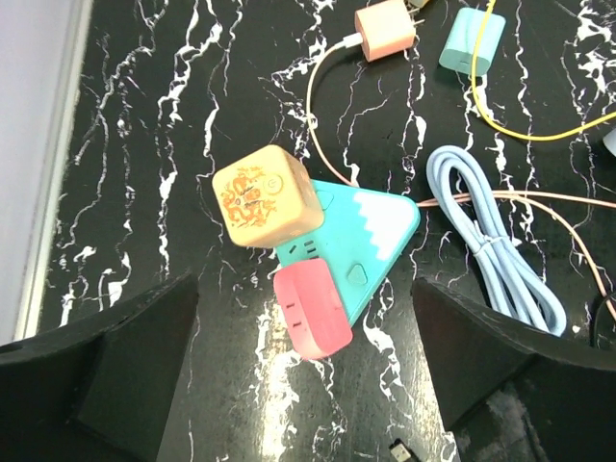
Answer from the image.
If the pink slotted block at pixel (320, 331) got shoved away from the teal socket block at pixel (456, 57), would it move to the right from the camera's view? no
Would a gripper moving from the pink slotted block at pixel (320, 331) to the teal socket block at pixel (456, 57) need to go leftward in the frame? no
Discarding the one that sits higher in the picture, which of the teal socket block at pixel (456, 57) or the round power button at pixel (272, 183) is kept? the round power button
